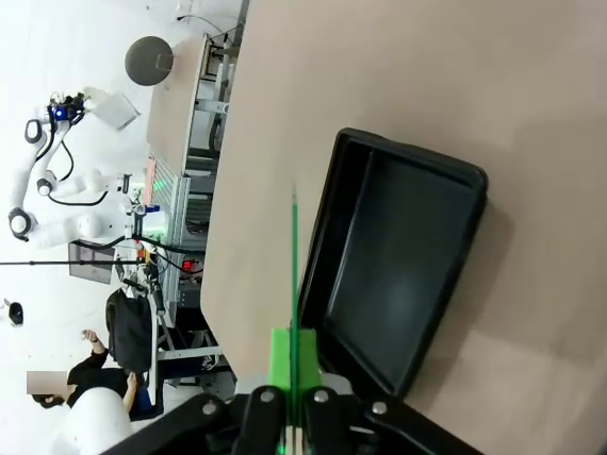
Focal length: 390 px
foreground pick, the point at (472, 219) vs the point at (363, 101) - The point at (472, 219).
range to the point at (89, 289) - 2.795 meters.
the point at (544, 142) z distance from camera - 0.179 meters.
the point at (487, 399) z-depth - 0.200 meters.
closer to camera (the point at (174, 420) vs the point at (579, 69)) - The point at (174, 420).
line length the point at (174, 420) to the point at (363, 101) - 0.291 meters.
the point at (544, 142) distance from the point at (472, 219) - 0.062 meters.
